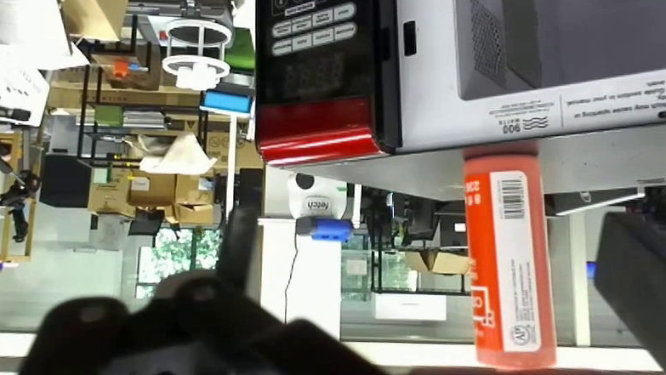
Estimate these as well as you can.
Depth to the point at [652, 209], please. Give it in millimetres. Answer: 5047
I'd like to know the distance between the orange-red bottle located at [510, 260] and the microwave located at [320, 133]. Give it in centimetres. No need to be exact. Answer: 15
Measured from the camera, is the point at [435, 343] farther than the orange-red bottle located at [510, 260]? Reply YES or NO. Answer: YES.
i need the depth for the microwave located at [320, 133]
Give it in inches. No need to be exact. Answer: 16
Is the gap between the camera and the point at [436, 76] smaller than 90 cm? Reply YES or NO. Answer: YES.
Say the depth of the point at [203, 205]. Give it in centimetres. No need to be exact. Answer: 386
